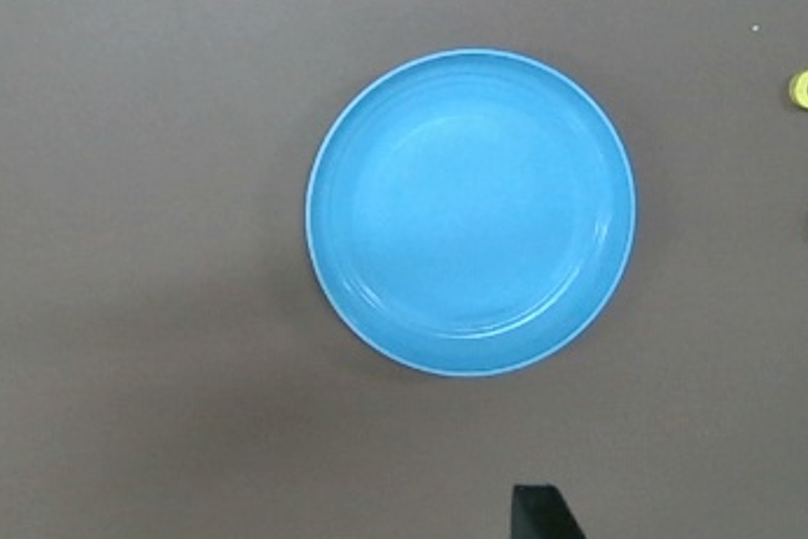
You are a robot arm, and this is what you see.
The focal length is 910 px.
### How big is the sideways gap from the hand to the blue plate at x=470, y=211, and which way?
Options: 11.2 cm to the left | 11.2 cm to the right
11.2 cm to the right

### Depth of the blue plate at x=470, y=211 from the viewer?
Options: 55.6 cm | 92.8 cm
55.6 cm

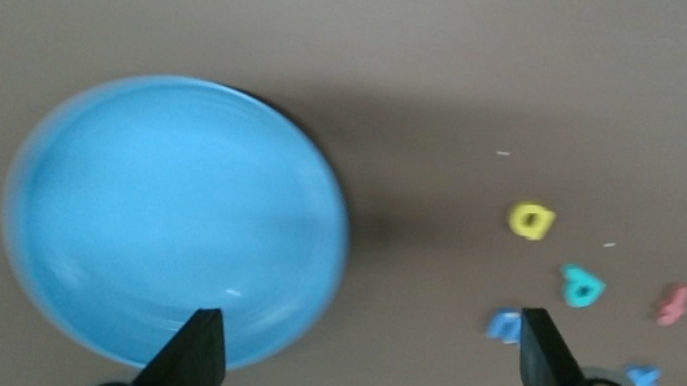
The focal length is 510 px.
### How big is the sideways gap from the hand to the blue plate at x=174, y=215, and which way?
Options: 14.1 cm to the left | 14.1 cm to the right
14.1 cm to the left

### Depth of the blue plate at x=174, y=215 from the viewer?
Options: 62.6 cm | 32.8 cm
32.8 cm

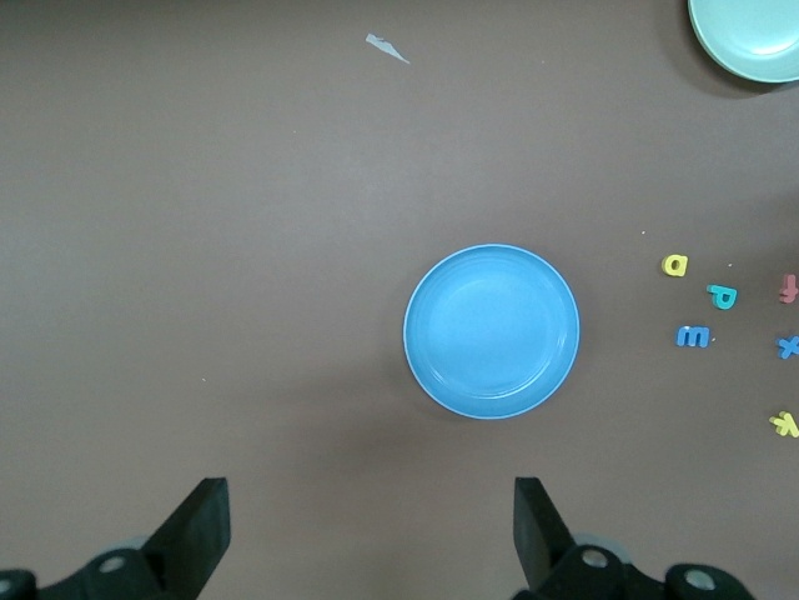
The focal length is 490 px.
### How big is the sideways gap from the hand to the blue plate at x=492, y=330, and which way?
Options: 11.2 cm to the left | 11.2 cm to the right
11.2 cm to the right

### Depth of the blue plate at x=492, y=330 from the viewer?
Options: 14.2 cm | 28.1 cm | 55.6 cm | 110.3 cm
55.6 cm

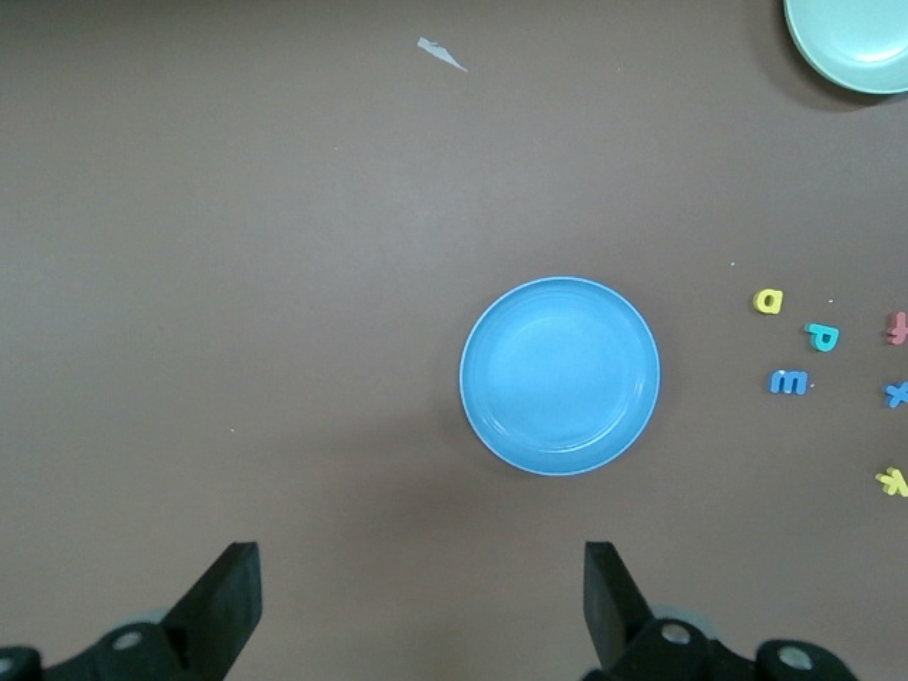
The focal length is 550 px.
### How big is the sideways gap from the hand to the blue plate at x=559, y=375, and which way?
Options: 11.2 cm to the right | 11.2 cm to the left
11.2 cm to the right

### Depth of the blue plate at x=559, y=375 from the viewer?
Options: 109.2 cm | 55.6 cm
55.6 cm

